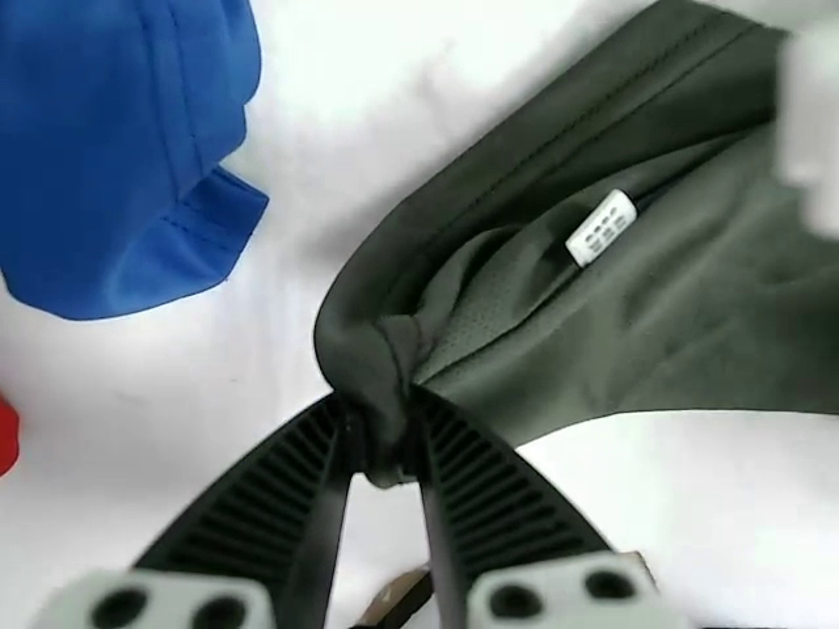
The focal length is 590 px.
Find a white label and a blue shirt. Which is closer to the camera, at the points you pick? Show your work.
White label: at (602, 226), depth: about 14.9 cm
Blue shirt: at (106, 131), depth: about 12.6 cm
Comparison: 12.6 < 14.9
Closer: blue shirt
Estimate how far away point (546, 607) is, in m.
0.070
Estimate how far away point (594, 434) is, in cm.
20.2
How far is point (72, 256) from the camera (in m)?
0.131
